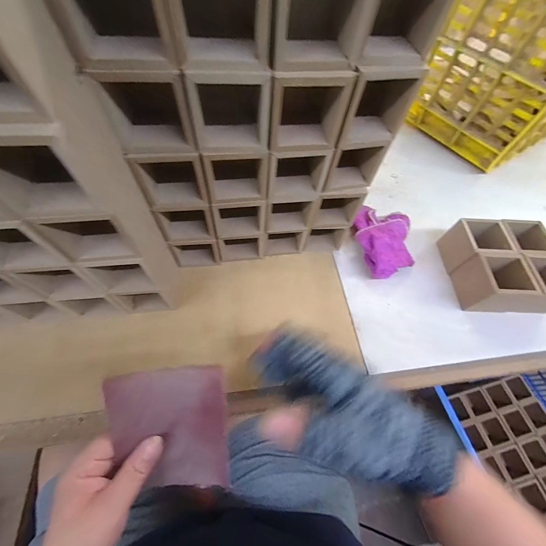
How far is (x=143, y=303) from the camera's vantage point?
0.345 m

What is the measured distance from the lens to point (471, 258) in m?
0.353

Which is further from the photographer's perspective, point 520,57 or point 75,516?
point 520,57

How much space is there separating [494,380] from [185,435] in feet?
2.555

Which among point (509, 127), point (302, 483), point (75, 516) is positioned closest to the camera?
point (75, 516)

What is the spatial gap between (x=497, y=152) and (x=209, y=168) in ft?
1.748

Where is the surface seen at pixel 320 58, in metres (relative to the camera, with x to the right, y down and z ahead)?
(0.036, -0.161, 0.193)

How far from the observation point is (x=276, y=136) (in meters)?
0.226

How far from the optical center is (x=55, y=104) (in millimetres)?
142

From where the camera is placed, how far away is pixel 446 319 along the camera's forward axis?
0.360 m

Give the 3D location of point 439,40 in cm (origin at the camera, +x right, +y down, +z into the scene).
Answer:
(29.9, -41.7, 46.2)

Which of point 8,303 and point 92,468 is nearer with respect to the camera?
point 92,468

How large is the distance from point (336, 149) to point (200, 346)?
0.266 metres

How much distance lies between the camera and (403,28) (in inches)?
8.39

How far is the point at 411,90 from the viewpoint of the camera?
0.719 feet

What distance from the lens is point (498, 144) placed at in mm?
483

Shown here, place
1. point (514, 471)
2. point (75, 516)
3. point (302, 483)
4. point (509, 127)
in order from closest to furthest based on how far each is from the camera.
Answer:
1. point (75, 516)
2. point (302, 483)
3. point (509, 127)
4. point (514, 471)

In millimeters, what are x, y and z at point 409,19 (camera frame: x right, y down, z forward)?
(110, -205, 208)

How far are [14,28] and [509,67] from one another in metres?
0.604

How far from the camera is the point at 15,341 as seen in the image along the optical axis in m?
0.323

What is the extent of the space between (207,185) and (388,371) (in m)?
0.305

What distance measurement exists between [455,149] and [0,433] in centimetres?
84.0

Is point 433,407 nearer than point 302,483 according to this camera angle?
No
